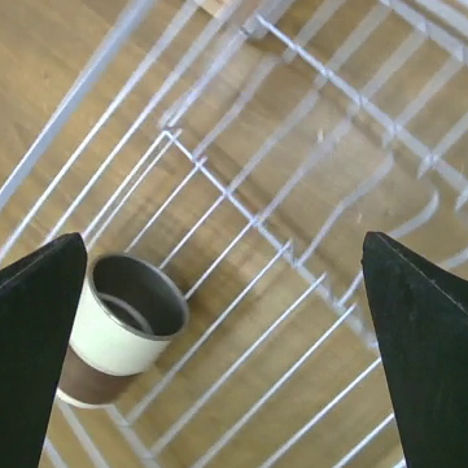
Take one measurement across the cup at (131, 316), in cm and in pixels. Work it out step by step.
True size ~ 9.7 cm
Opposite edges: (108, 403), (146, 264)
Size in the image = sqrt((146 - 108)**2 + (403 - 264)**2) = 144 px
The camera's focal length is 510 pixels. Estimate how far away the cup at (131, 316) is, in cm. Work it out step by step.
Distance = focal length * true size / size in the image = 510 * 9.7 / 144 = 34.4 cm
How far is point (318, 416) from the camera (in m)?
0.348
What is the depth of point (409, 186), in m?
0.347
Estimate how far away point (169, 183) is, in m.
0.411
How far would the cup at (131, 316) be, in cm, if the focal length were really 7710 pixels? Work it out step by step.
Distance = focal length * true size / size in the image = 7710 * 9.7 / 144 = 519.4 cm
